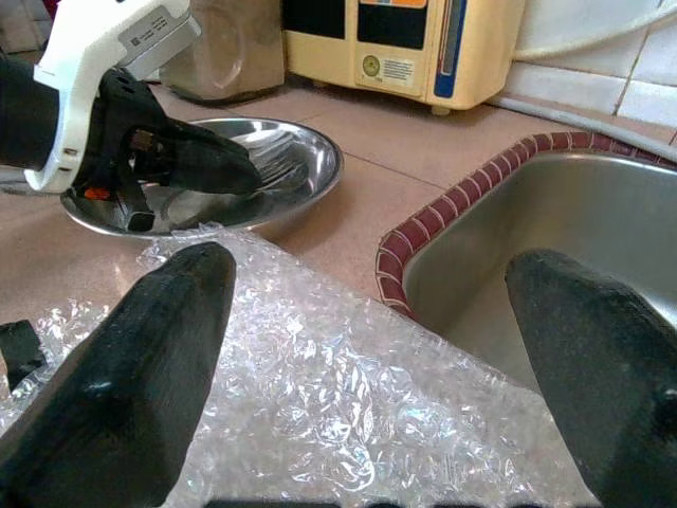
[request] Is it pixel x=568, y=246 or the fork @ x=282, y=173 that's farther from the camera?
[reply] pixel x=568, y=246
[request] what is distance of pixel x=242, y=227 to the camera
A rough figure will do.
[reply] 21 cm
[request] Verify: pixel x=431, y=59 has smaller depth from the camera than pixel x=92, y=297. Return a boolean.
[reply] false
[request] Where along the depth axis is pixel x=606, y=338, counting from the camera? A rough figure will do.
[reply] 7 cm
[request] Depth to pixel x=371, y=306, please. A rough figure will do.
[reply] 15 cm
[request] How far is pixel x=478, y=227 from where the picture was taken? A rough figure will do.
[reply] 32 cm
